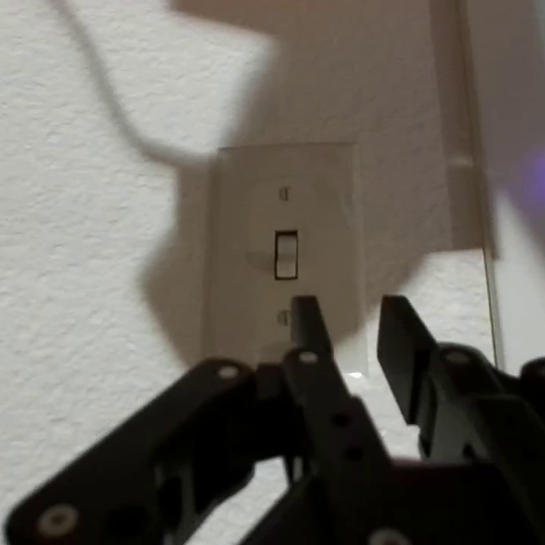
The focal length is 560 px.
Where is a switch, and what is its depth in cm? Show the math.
Pixel: (287, 254)
Endpoints: (286, 230), (286, 280)
Size in pixels = 280 - 230 = 50 px
Real size ~ 2.4 cm
Distance from the camera = focal length * real size / size in pixels = 560 * 2.4 / 50 = 26.9 cm
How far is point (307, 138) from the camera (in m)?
0.271
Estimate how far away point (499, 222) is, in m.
0.241
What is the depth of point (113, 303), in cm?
25.8
